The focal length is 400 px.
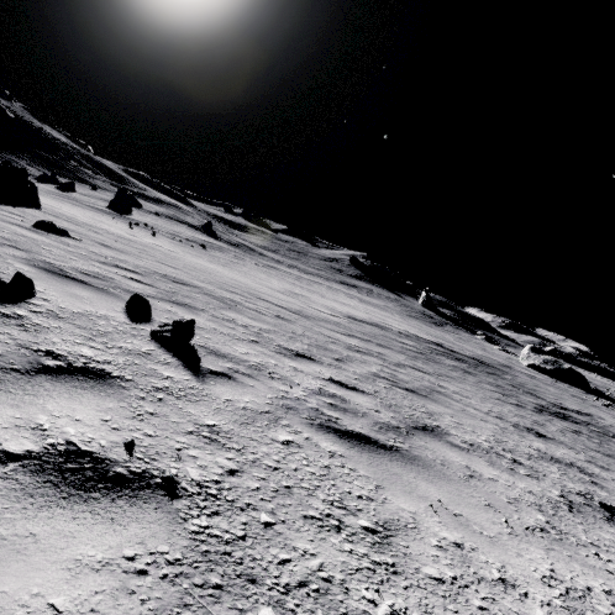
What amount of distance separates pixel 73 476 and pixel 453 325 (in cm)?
6956

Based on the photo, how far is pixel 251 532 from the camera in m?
1.66

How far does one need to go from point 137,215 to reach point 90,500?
35854mm

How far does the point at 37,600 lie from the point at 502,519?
10.0ft

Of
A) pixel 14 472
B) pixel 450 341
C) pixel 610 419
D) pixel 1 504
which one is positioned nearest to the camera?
pixel 1 504

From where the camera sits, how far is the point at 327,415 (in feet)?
12.4

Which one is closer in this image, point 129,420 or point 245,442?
point 129,420

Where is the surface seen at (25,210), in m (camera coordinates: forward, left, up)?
(10.88, 8.23, 2.81)

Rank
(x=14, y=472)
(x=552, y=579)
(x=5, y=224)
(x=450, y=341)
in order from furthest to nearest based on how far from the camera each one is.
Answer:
(x=450, y=341) → (x=5, y=224) → (x=552, y=579) → (x=14, y=472)

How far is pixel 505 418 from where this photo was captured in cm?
903

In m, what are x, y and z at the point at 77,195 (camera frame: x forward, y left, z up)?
(31.77, 19.43, 9.38)

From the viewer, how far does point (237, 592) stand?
52.4 inches

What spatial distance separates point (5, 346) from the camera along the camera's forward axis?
92.4 inches

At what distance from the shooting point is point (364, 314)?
24964mm

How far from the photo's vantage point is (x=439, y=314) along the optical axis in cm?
7490

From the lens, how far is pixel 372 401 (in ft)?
17.0

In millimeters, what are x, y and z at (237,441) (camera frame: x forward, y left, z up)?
(2460, 445, -841)

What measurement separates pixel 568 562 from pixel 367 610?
207cm

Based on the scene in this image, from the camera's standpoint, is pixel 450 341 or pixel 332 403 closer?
pixel 332 403

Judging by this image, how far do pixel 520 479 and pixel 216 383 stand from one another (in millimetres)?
3478

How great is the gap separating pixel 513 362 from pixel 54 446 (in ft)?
152

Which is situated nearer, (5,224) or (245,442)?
(245,442)

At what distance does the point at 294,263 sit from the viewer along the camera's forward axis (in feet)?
223
